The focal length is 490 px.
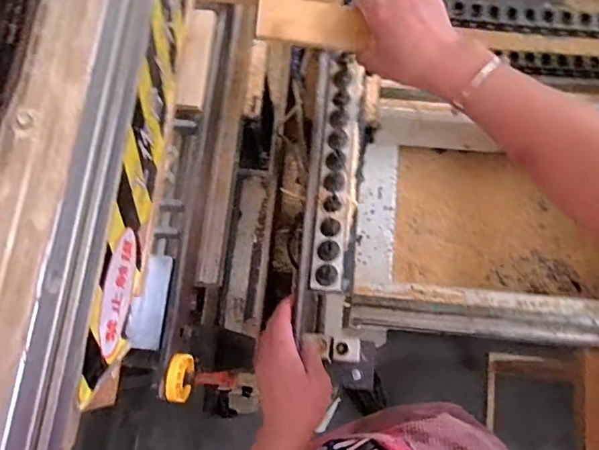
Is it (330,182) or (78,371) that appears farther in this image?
(330,182)

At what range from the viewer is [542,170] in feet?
1.253

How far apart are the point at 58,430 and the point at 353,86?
56.1 centimetres

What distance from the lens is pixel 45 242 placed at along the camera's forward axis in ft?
0.952

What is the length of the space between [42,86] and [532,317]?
111.3 centimetres

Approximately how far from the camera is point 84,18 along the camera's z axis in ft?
1.077

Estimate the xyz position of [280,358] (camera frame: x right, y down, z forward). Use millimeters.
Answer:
(-19, 134, 492)

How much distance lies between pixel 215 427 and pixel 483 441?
36.09 inches

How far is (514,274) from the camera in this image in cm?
142.3

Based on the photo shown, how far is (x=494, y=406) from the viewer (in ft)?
3.767

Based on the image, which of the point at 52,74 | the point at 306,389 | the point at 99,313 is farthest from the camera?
the point at 306,389

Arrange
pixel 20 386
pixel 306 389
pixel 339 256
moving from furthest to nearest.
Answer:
pixel 339 256 → pixel 306 389 → pixel 20 386

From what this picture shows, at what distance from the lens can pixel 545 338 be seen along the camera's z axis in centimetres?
111.9

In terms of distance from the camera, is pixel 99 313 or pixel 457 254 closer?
pixel 99 313

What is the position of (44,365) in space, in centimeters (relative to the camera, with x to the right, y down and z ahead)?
(-15.6, 8.6, 30.1)

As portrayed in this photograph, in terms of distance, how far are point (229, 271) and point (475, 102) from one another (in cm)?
62.3

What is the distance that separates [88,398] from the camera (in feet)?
1.176

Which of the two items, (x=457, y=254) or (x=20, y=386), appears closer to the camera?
(x=20, y=386)

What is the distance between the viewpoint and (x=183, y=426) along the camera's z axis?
1.309 m

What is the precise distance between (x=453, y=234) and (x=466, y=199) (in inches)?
4.37

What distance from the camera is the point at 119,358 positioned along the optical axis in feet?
1.317

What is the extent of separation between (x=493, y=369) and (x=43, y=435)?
3.518 feet

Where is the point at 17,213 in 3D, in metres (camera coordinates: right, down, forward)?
(-0.166, -0.007, 0.288)
